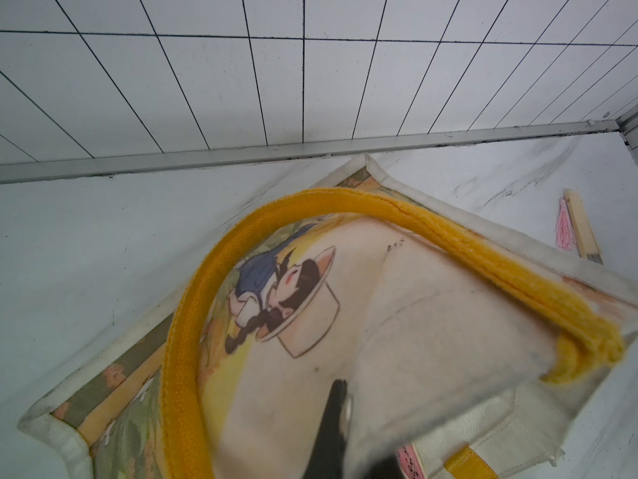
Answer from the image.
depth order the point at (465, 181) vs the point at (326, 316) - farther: point at (465, 181)
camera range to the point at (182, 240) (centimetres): 33.3
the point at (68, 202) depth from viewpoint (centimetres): 33.8
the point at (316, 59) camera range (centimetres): 29.0
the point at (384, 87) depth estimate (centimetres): 33.3
